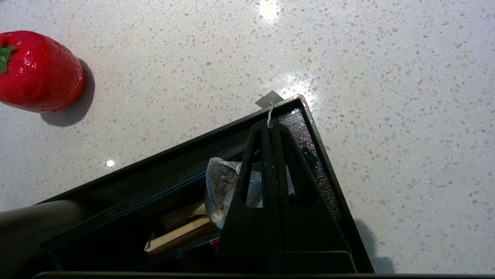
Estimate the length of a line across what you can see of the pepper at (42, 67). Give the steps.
True size ≈ 6.8 cm
Edge pixels: (42, 35), (42, 112)
Apparent size = 112 - 35 = 77 px
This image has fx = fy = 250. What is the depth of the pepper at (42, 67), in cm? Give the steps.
Depth = focal length * true size / apparent size = 250 * 6.8 / 77 = 22.1 cm
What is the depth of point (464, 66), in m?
0.182
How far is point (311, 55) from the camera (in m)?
0.206
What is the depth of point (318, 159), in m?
0.200
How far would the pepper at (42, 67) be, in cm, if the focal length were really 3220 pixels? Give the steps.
Depth = focal length * true size / apparent size = 3220 * 6.8 / 77 = 284.4 cm
